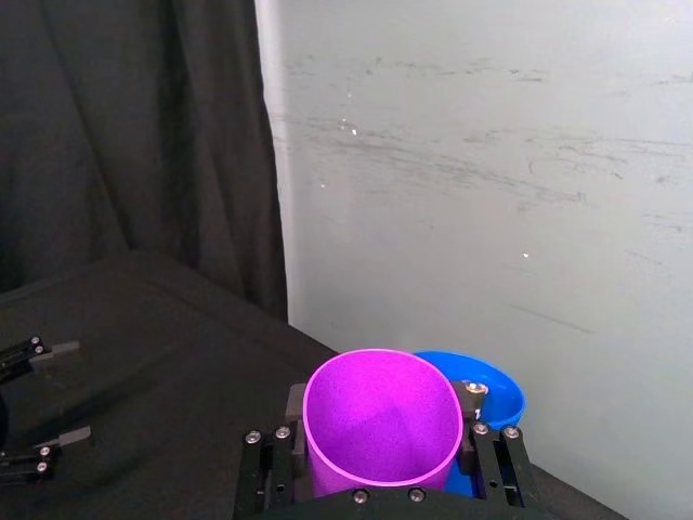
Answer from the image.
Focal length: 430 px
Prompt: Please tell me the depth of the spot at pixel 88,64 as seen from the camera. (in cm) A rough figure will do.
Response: 62 cm

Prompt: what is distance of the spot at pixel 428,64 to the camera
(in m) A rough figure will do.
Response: 0.60 m

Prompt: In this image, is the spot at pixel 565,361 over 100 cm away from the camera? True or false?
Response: false

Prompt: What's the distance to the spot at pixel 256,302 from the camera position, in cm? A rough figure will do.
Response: 96 cm

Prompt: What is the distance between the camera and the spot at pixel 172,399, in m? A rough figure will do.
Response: 0.45 m

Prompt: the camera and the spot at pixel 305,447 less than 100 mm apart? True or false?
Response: false

